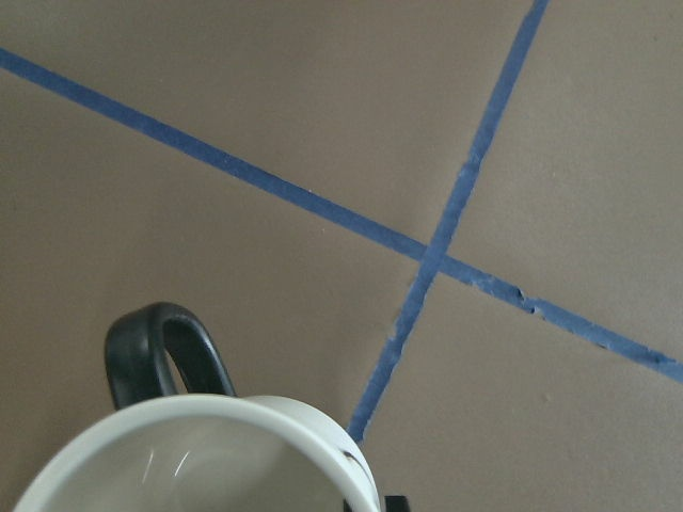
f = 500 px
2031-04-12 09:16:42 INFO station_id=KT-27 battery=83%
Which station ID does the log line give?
KT-27

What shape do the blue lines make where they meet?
They form a cross, like a slanted X.

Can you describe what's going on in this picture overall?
A white mug with a black handle is seen from above in the lower left corner, partly cut off by the edge of the photo. Behind it is a plain brownish surface crossed by two blue lines, which look worn in places.

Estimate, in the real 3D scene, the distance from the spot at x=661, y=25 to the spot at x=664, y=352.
About 176 millimetres.

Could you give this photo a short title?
Mug over a blue-lined surface

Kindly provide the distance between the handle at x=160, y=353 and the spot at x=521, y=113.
About 218 millimetres.

